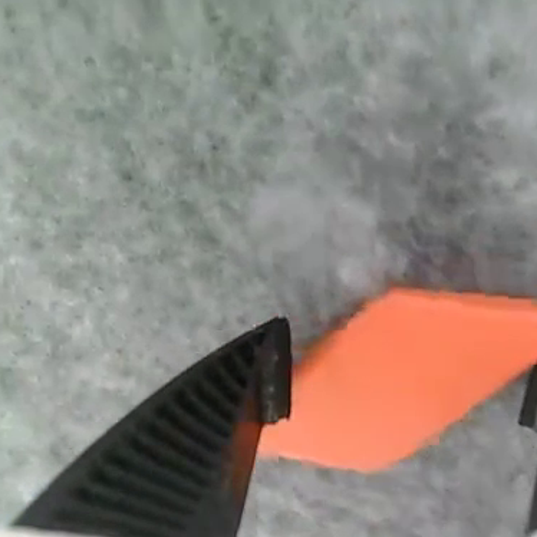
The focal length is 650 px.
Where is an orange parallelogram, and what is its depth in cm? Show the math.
Pixel: (441, 361)
Edges: (366, 304), (452, 423)
Apparent span = √((452 - 366)² + (423 - 304)²) = 147 px
True span ≈ 2.9 cm
Distance from the camera = focal length × true span / apparent span = 650 × 2.9 / 147 = 12.8 cm
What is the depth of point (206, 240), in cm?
12.7
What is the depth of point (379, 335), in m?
0.119
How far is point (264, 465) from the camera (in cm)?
13.8
